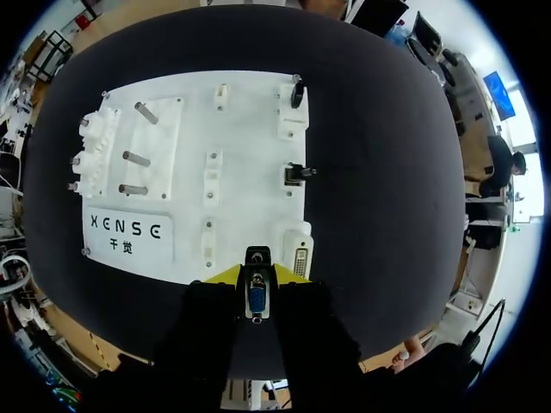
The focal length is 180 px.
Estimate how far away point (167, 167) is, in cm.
16.9
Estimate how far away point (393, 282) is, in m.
0.21
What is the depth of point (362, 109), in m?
0.21
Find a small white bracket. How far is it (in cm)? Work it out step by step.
Position in the image: (213, 165)
Endpoints: (210, 206), (214, 149)
Size in pixels = sqrt((214 - 210)**2 + (206 - 149)**2) = 57 px
True size ~ 5.8 cm
Depth = focal length * true size / size in pixels = 180 * 5.8 / 57 = 18.3 cm
